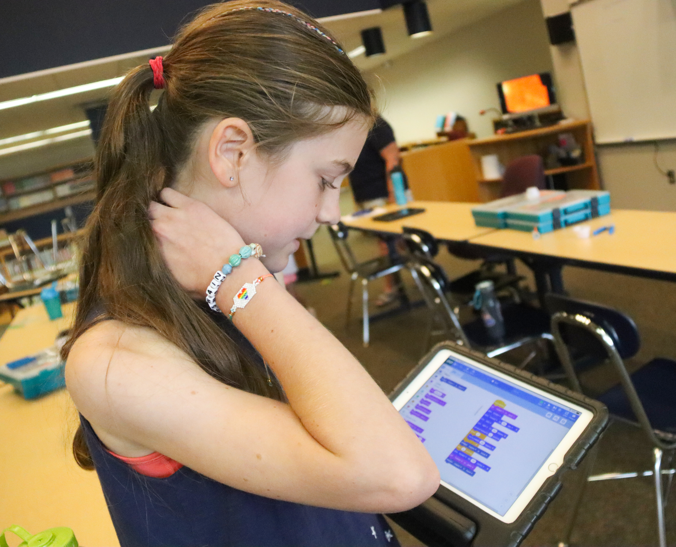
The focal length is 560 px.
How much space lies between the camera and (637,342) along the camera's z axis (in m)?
1.60

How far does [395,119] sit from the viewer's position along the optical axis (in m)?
11.9

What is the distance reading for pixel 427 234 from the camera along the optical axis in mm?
2982

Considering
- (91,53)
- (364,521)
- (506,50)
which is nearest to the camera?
(364,521)

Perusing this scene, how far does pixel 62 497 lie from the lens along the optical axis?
3.89 ft

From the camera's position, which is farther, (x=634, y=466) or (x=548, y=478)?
(x=634, y=466)

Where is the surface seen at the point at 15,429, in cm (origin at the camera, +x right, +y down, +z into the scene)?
(-91, 44, 158)

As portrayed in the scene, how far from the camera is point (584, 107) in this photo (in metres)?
5.20

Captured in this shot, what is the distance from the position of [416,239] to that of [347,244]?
140 centimetres

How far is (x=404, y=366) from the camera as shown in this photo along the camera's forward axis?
3.37m

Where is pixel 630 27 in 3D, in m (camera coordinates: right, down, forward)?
(2.22, -1.87, 4.25)

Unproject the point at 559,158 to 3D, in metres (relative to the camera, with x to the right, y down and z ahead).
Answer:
(2.12, -1.11, 5.36)

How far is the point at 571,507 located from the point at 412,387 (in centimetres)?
146

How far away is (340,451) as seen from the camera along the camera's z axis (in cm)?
55

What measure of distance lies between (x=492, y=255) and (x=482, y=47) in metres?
6.13

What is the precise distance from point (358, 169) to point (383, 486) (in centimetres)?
409

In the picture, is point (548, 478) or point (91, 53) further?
point (91, 53)

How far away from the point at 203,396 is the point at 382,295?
4.16 m

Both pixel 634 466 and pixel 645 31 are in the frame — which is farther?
pixel 645 31

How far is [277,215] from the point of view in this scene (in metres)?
0.70

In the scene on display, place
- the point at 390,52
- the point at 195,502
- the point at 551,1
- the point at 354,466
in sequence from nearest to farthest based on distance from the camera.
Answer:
1. the point at 354,466
2. the point at 195,502
3. the point at 551,1
4. the point at 390,52

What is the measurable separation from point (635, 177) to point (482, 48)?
15.2ft

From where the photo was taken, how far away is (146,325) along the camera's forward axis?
66 cm
